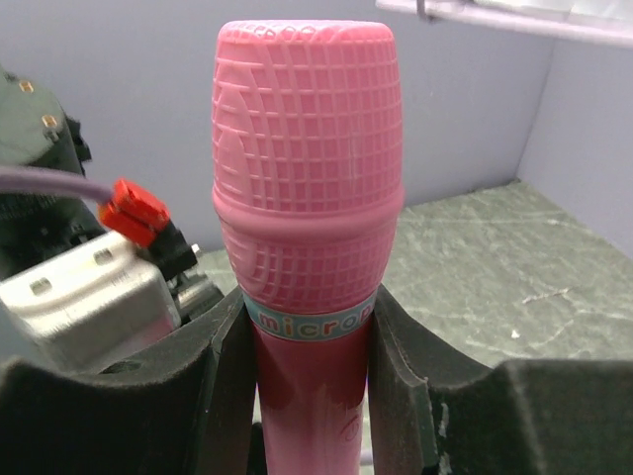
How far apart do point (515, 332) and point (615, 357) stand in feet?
0.39

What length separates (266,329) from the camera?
0.346 ft

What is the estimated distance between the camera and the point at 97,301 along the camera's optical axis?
0.14m

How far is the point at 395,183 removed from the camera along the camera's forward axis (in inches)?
3.66

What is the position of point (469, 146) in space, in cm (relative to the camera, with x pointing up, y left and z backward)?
(17.4, -29.4, -81.3)

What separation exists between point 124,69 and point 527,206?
2.325 feet

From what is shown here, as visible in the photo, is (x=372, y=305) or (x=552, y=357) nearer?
(x=372, y=305)

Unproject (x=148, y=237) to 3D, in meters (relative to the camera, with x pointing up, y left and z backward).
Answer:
(0.000, 0.057, -0.147)

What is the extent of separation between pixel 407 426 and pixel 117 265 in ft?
0.38

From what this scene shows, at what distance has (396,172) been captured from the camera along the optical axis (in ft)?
0.30

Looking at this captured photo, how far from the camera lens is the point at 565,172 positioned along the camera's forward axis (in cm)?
76.7

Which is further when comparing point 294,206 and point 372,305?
point 372,305

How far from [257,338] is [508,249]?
0.68 meters

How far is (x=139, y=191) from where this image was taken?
0.15 m

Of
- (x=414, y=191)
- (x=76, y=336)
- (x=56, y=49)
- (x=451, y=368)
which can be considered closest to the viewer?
(x=451, y=368)

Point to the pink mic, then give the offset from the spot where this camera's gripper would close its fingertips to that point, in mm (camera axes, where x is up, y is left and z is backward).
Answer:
(305, 198), offset (26, 2, 66)

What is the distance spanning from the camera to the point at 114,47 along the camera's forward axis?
21.37 inches

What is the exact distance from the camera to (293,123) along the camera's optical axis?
0.08 meters
